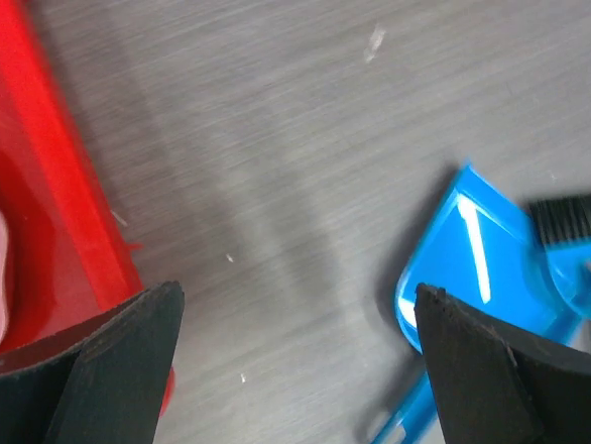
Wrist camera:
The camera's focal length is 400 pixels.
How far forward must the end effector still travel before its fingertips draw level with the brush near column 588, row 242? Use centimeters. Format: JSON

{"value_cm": 8.1}

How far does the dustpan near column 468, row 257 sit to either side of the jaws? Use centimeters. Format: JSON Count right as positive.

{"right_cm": 10.8}

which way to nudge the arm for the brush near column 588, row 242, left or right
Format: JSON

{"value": "right"}

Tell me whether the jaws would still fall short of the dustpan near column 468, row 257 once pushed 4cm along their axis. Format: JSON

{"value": true}

